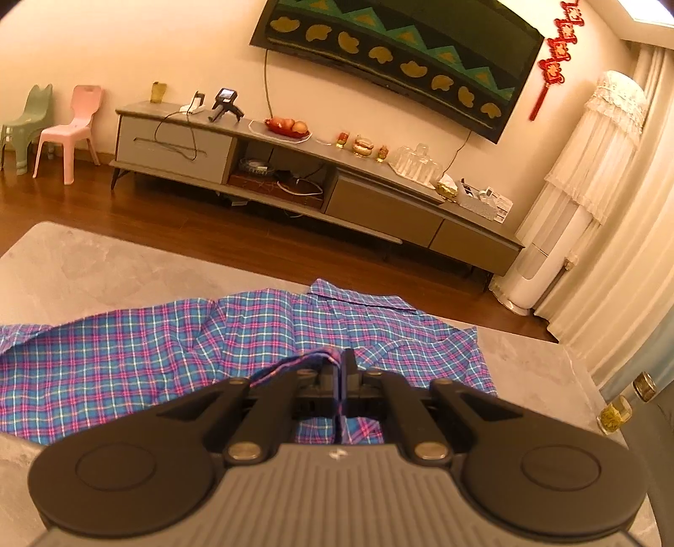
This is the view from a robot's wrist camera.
### Quick one: depth of the grey desk located at (76, 269)?
1. 152.1cm
2. 33.4cm
3. 324.3cm
4. 71.3cm
2.

### distance from camera to the spot at (347, 39)?
1. 63.9cm
2. 118.5cm
2.

### Depth order question: does the spot at (189, 116) come after the spot at (485, 230) going away from the camera?
1. Yes
2. No
2.

### Which is at less depth: the spot at (251, 35) or the spot at (362, 323)?
1. the spot at (251, 35)
2. the spot at (362, 323)
2.

### In this image, is the spot at (413, 233) over 400cm away from the camera?
1. Yes
2. No
2.

### Report the depth value at the spot at (318, 223).
1. 174.1cm
2. 93.7cm
1.

